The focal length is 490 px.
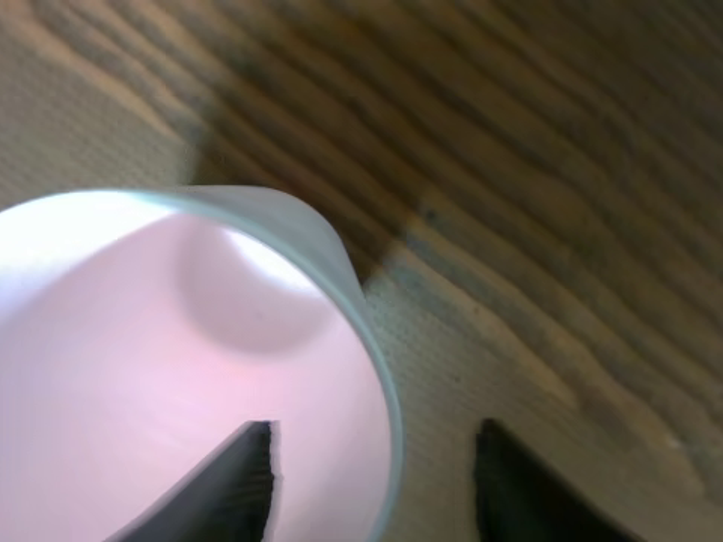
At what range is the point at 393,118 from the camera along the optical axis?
142 millimetres

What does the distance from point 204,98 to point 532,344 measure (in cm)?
12.7

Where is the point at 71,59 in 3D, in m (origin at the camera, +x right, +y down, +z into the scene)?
(-0.082, -0.060, 0.138)

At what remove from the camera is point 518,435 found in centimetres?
17.0

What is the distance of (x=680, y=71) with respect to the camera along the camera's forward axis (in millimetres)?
138

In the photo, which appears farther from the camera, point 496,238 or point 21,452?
point 496,238

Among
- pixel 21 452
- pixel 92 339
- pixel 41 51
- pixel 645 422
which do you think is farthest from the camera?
pixel 645 422

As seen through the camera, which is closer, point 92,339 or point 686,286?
point 92,339

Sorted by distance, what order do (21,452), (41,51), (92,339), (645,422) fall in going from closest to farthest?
(21,452) → (92,339) → (41,51) → (645,422)

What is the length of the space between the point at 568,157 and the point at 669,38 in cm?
4.1

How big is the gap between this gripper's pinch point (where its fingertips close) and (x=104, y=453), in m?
0.05

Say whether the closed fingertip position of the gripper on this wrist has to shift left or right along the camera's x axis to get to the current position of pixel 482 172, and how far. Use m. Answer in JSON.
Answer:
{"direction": "right", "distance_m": 0.037}

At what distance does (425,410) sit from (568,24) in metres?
0.13

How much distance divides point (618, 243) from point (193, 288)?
5.02 inches

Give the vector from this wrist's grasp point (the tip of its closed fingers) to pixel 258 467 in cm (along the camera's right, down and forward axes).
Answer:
(-1.7, -0.1, -1.3)

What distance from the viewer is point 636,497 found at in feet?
0.58

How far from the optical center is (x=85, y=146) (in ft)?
0.47

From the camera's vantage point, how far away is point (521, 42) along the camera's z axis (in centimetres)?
13.6

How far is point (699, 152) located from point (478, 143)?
66 millimetres

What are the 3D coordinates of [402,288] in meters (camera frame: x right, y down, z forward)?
(0.013, 0.006, 0.156)

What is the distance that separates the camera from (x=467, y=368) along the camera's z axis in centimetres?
16.3

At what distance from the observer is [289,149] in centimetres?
14.4

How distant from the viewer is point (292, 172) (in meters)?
0.15

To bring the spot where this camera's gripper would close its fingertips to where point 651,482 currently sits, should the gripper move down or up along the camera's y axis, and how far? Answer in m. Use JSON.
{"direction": "down", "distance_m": 0.043}

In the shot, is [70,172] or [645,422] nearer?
[70,172]

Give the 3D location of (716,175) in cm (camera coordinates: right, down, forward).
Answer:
(10.6, -2.9, 14.5)

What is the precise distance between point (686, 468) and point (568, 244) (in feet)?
0.32
